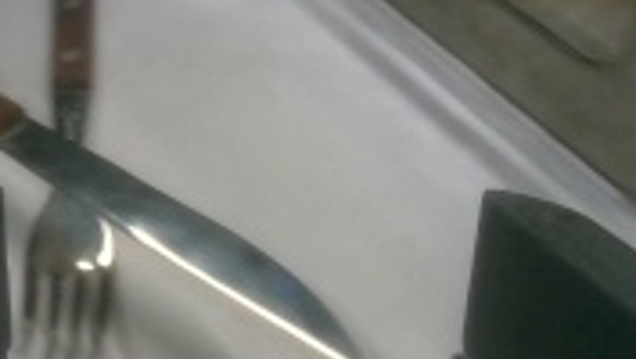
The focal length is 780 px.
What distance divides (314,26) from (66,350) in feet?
0.471

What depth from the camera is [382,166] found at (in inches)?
9.44

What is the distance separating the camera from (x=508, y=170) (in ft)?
0.804

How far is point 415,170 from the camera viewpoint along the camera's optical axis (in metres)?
0.241

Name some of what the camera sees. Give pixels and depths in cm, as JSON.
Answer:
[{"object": "fork", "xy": [70, 245], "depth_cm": 20.6}, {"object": "blade", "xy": [181, 242], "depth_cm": 17.9}]

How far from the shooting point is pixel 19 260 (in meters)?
0.204

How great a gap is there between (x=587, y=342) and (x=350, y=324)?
4.88 inches

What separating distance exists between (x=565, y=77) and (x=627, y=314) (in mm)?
168

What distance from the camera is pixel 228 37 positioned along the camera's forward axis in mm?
268

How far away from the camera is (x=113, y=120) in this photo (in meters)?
0.239

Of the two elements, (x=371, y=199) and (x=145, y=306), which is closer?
(x=145, y=306)

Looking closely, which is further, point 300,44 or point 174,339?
point 300,44

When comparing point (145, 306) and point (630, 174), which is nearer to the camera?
point (145, 306)

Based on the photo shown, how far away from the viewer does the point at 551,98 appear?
0.245m

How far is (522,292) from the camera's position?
0.308ft

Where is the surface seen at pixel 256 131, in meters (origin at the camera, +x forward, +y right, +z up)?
(0.243, -0.019, 0.015)

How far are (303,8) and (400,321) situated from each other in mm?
125

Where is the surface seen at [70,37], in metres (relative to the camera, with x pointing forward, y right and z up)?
(0.247, -0.081, 0.047)
